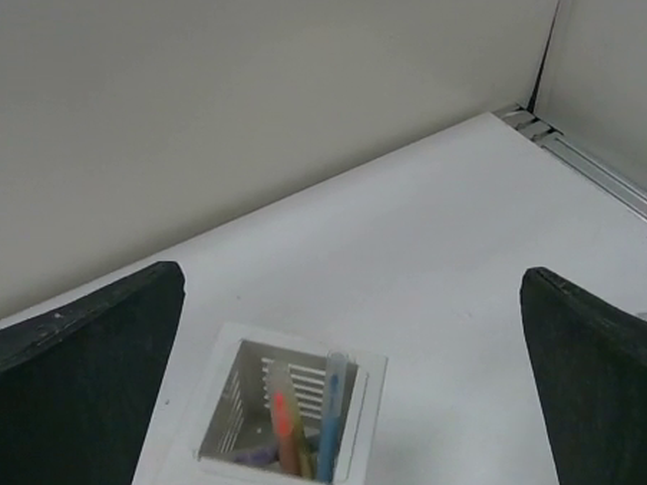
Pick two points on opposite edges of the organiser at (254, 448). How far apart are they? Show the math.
Physical size ≈ 10.3 cm
Edge pixels: (178, 433), (366, 470)
Size in pixels = √((366 − 178)² + (470 − 433)²) = 192 px
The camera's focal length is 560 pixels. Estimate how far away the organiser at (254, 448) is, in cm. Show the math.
Distance from the camera = focal length × physical size / size in pixels = 560 × 10.3 / 192 = 30.0 cm
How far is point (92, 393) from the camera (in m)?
0.104
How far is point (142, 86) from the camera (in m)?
0.440
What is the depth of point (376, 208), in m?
0.622
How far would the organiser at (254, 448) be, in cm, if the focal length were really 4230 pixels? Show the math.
Distance from the camera = focal length × physical size / size in pixels = 4230 × 10.3 / 192 = 226.9 cm
